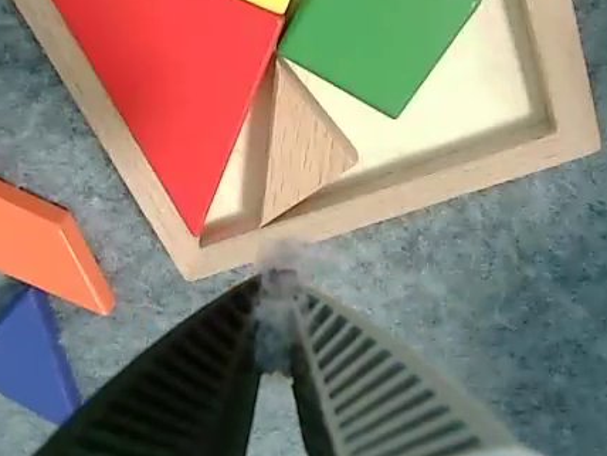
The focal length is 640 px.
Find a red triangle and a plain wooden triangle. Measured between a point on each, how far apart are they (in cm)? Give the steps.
Red triangle: at (179, 51), depth: about 15.7 cm
Plain wooden triangle: at (312, 152), depth: about 17.1 cm
Difference across the image: about 4.0 cm
Depth difference = 17.1 - 15.7 = 1.4 cm
Distance = sqrt(difference across the image^2 + depth difference^2) = sqrt(4.0^2 + 1.4^2) = 4.2 cm
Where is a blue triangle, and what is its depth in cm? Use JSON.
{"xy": [19, 358], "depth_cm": 21.5}
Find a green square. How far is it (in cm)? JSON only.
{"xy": [382, 13], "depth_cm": 14.9}
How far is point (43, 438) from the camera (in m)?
0.248
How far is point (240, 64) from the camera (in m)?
0.158
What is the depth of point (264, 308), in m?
0.116
